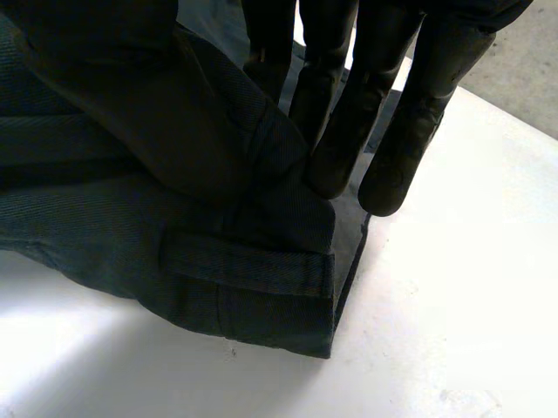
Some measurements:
proximity winner pixel (280, 380) vs pixel (424, 42) ... pixel (424, 42)
proximity winner pixel (251, 361) vs pixel (39, 375) ... pixel (39, 375)
proximity winner pixel (227, 385) vs pixel (164, 218) ... pixel (164, 218)
